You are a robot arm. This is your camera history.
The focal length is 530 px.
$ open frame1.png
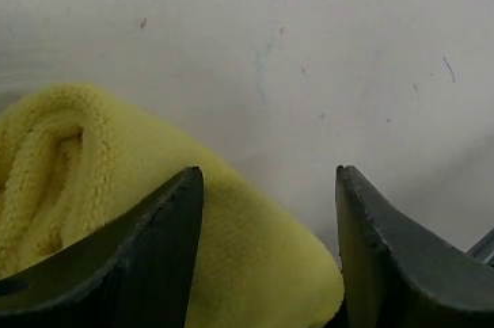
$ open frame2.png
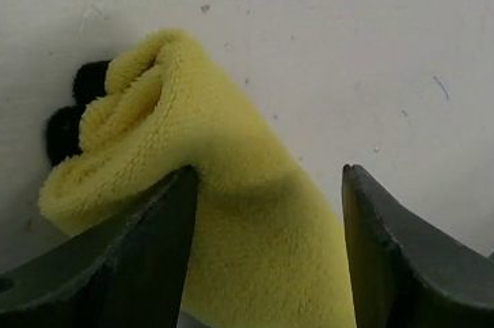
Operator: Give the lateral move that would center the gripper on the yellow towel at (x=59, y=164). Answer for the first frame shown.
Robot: 4.6 centimetres to the left.
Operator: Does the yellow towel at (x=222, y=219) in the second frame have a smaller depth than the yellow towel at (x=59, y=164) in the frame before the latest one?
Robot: Nope.
